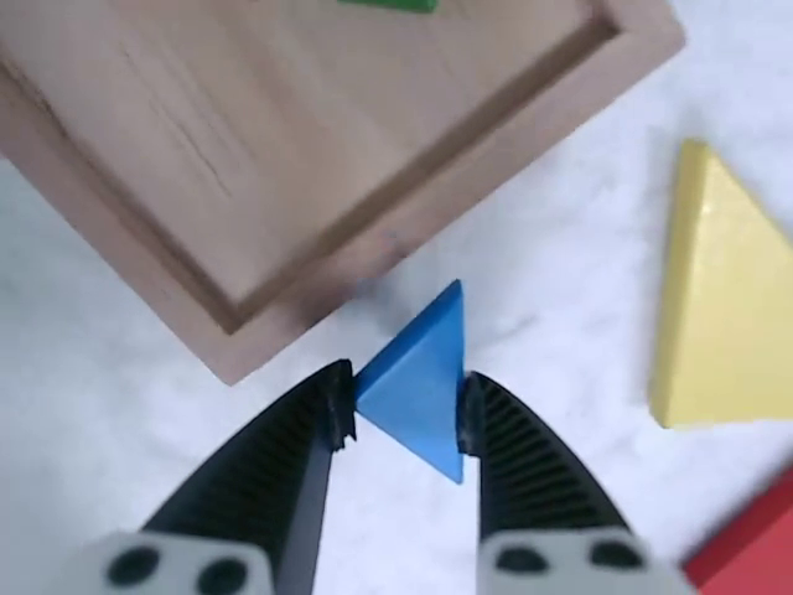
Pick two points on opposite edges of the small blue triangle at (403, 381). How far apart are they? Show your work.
Physical span: about 2.4 cm
Endpoints: (356, 381), (462, 381)
Span in pixels = 462 - 356 = 106 px
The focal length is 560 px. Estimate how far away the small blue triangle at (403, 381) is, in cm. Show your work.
Depth = focal length * physical span / span in pixels = 560 * 2.4 / 106 = 12.7 cm
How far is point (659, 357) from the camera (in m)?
0.16
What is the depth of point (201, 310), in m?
0.14
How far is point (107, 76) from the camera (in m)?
0.13
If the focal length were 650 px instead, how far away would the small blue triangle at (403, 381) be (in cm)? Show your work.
Depth = focal length * physical span / span in pixels = 650 * 2.4 / 106 = 14.7 cm
